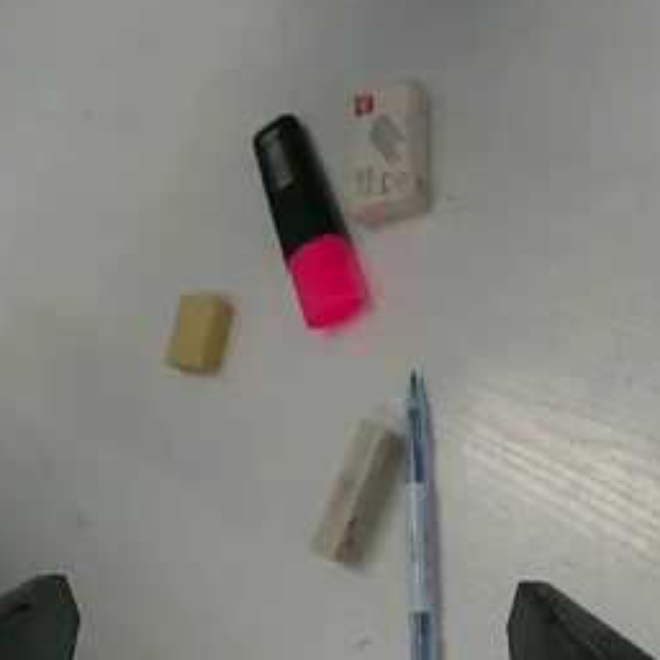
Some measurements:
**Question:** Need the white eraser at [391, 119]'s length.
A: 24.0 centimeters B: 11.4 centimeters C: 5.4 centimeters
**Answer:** C

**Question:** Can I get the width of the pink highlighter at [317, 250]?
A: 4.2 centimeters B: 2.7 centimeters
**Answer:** B

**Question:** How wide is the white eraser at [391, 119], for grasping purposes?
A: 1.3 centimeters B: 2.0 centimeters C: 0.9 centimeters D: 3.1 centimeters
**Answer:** D

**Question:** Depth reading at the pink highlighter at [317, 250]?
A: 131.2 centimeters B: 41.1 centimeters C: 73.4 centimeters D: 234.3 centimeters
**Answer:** B

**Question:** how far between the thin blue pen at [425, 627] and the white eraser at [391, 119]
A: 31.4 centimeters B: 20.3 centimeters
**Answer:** B

